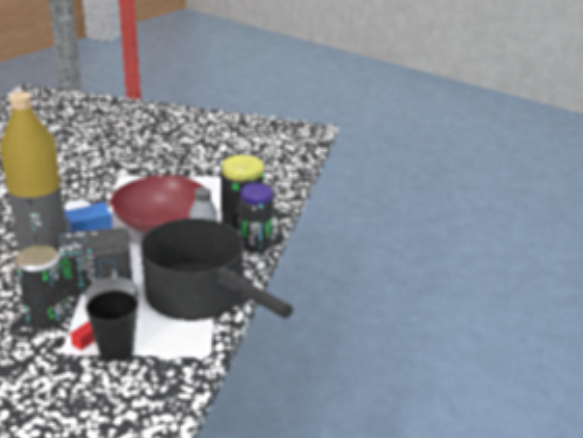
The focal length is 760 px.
What distance separates the pot at pixel (198,254) from the camera?
a) 0.93 m
b) 1.34 m
b) 1.34 m
Depth reading at the jar at pixel (256,216)?
a) 0.67 m
b) 0.17 m
c) 1.34 m
d) 0.33 m
c) 1.34 m
Let me know the depth of point (260,216).
a) 8.63 m
b) 4.64 m
c) 1.34 m
d) 2.50 m
c) 1.34 m
Who's closer to the camera, point (196,210) or point (563,304)?
a) point (563,304)
b) point (196,210)
b) point (196,210)
What depth would a depth sensor at the camera report for the can at pixel (42,287)?
a) 0.36 m
b) 1.13 m
c) 0.64 m
d) 0.20 m
b) 1.13 m
